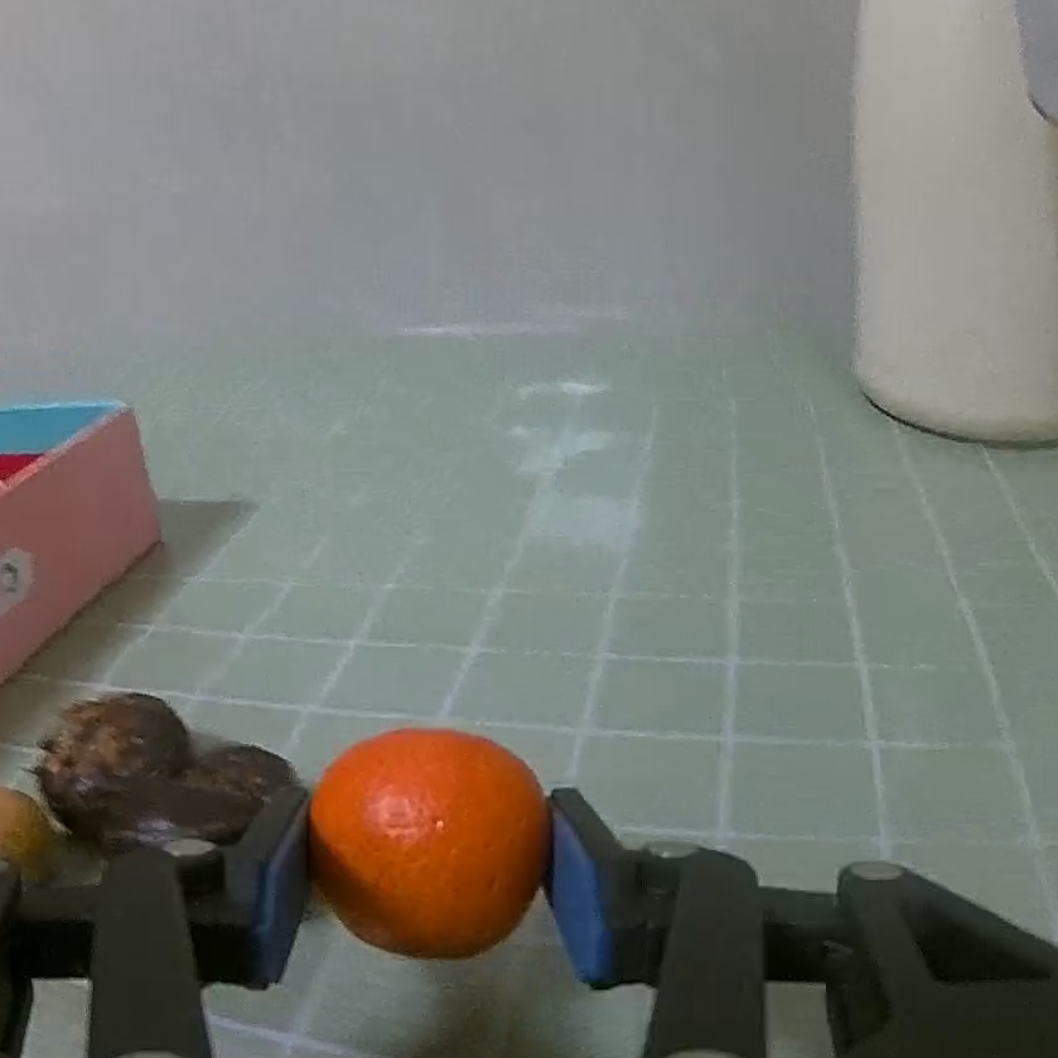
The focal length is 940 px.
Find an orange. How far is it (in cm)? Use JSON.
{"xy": [429, 841], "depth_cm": 11.3}
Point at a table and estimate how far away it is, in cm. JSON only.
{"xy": [832, 614], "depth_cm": 25.4}
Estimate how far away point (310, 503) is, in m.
0.371
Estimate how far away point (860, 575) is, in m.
0.270
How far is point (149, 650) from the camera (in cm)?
28.7
